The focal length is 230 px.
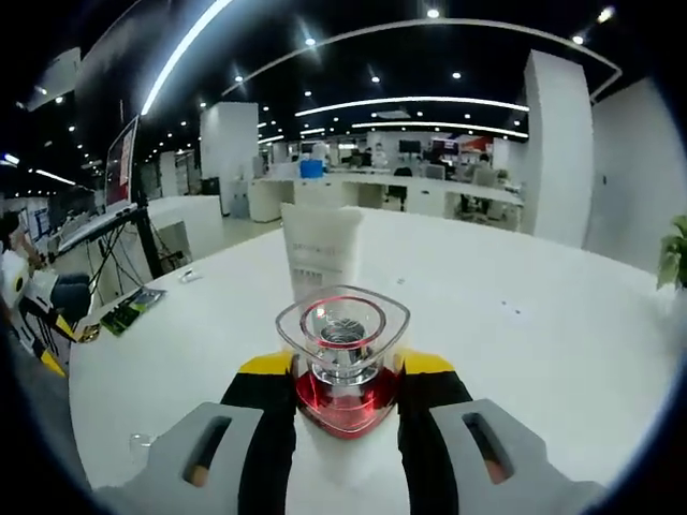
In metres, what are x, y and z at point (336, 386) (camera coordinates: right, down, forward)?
(-0.003, 0.050, 0.075)

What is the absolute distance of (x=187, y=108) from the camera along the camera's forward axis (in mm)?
3244

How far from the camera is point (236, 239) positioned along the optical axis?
291.5 cm

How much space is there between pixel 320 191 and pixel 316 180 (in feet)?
0.572

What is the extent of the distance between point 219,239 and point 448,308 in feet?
6.818

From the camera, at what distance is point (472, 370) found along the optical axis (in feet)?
0.685

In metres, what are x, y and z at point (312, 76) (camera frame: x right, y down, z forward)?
(-0.614, -3.312, 3.278)

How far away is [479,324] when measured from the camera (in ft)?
0.924

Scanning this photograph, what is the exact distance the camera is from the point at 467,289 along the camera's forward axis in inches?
14.67

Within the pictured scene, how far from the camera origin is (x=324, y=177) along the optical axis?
2.970m

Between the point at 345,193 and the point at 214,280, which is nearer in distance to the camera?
the point at 214,280

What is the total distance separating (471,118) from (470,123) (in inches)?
6.29

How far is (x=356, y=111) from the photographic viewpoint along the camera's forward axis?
4859 millimetres

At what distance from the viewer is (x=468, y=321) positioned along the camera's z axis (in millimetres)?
291

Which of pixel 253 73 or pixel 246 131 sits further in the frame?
pixel 246 131

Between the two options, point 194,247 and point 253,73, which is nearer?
point 194,247

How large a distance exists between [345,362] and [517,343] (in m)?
0.297

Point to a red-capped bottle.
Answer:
[341,358]
